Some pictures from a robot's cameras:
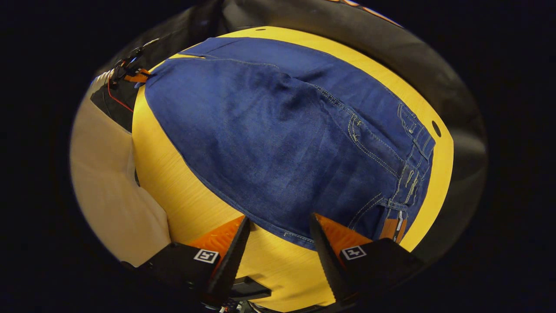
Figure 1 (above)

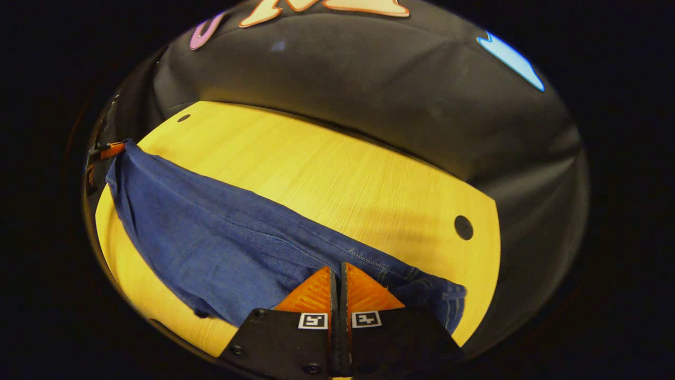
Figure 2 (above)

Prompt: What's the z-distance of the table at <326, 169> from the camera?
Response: 0.283 m, roughly.

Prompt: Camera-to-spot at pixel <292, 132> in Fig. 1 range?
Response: Approximately 0.161 m.

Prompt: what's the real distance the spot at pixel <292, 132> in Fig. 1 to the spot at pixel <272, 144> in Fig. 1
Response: roughly 0.029 m

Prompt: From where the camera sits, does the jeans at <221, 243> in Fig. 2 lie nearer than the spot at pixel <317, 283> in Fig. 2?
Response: no

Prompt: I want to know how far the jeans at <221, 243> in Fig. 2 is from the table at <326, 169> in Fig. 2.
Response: I get 0.207 m.

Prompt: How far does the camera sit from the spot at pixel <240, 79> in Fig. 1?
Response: 0.183 m.

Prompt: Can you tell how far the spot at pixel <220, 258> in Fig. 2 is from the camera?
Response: Approximately 0.158 m.

